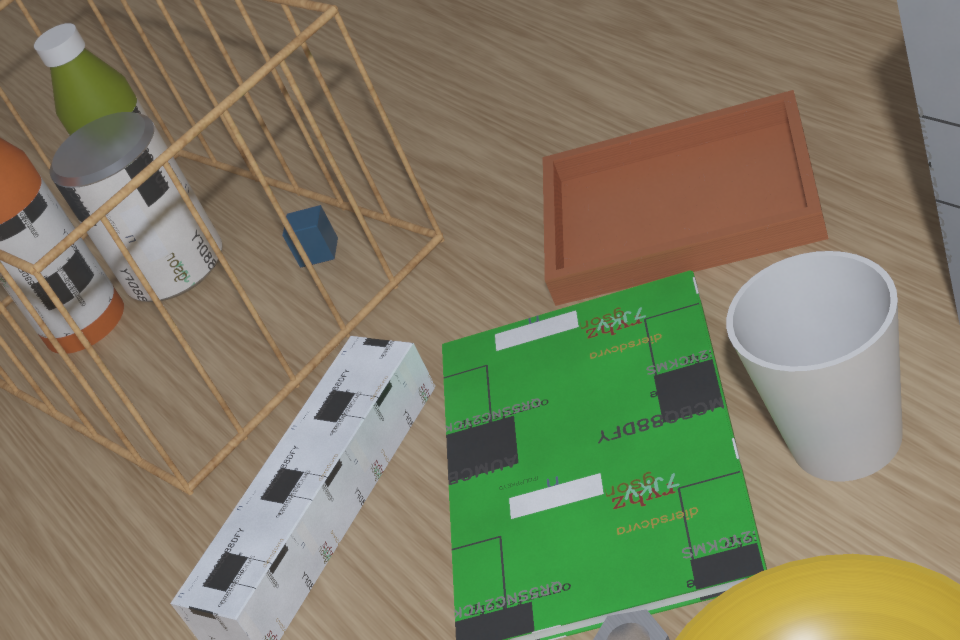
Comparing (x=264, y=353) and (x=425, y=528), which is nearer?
(x=425, y=528)

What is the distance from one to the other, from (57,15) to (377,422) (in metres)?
0.764

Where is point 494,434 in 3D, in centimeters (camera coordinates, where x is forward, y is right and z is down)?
(83.5, 0.8, 6.1)

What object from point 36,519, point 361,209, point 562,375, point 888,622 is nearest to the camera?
point 888,622

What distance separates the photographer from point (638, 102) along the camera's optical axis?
1029 millimetres

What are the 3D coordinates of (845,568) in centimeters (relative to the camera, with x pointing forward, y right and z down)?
(67.0, 15.7, 10.7)

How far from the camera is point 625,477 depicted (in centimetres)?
78.1

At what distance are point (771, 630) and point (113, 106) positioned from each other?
0.586 metres

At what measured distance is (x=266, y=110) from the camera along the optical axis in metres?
1.187

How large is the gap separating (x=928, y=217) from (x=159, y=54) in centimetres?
71.1

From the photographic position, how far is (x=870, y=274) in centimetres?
71.7

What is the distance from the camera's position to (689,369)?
0.820m

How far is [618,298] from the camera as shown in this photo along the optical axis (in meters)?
0.880

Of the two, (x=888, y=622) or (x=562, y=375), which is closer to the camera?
(x=888, y=622)

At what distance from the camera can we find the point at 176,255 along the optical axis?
102.5cm

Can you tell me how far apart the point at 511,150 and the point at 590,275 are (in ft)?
0.575

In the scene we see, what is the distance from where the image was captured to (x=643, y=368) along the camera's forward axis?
2.732 ft

